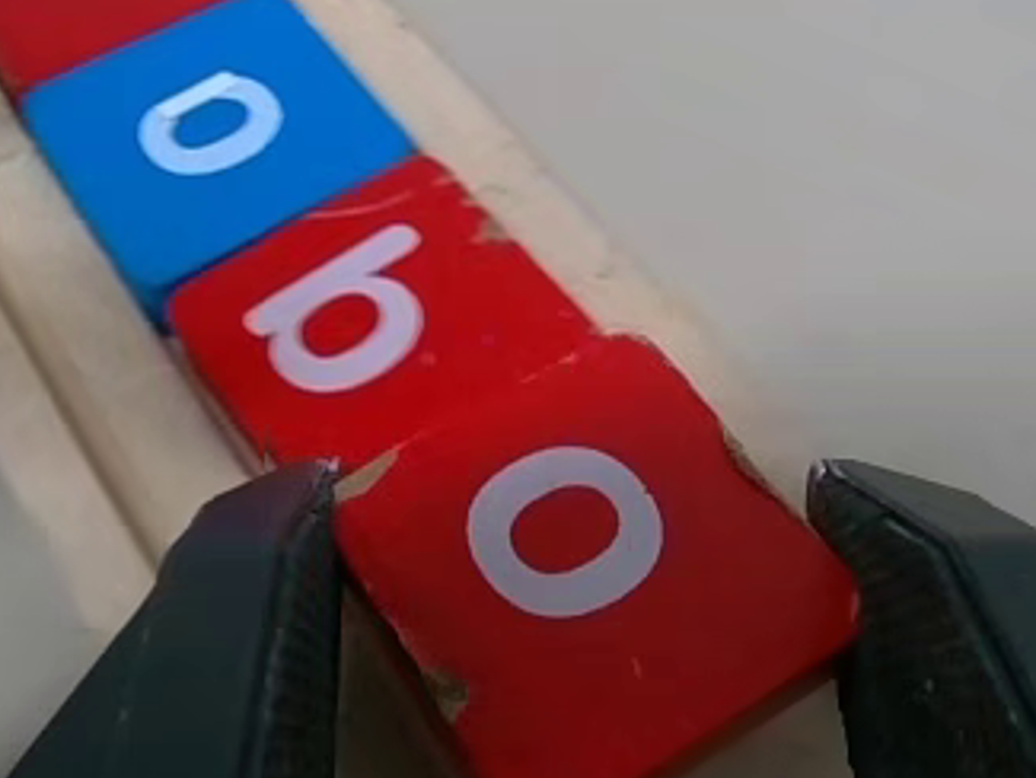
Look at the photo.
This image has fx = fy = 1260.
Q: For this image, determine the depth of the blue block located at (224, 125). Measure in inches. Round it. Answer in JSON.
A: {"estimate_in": 5}
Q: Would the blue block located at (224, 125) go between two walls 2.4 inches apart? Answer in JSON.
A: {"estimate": true}
